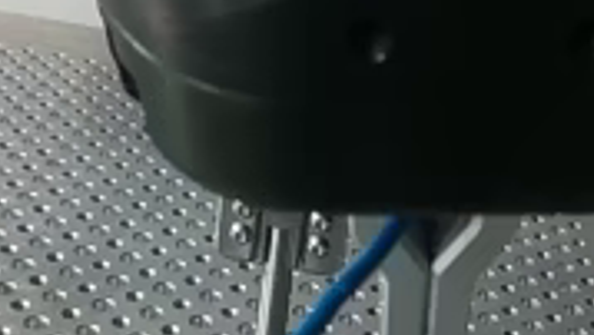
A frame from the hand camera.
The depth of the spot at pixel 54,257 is 17.4 in.
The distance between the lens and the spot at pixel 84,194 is 19.5 in.
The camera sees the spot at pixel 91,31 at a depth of 28.2 in.
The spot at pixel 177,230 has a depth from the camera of 18.7 in.
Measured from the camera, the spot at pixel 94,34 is 27.9 in away.
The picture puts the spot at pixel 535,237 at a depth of 20.3 in.
